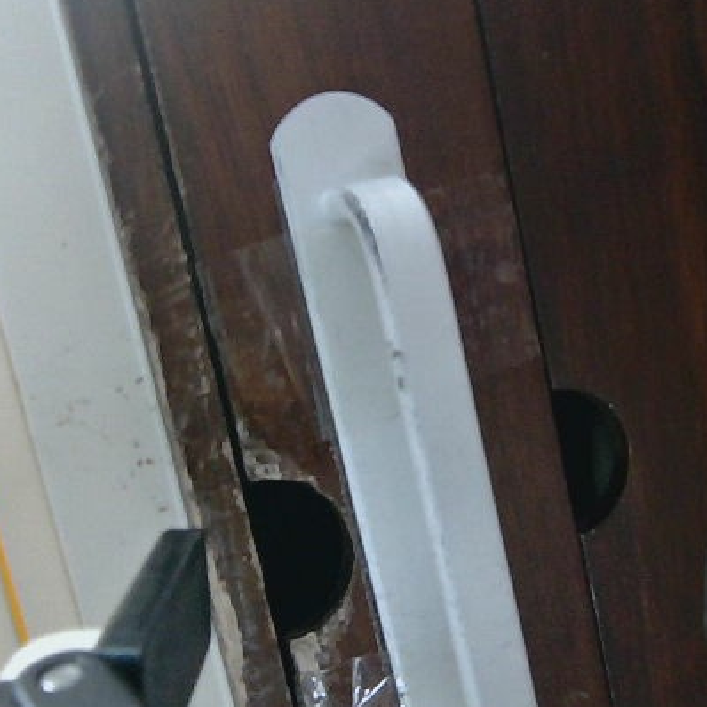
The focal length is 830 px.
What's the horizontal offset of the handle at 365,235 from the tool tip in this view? Should be 1.8 cm left.
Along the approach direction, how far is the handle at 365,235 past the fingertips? Still 1.3 cm.
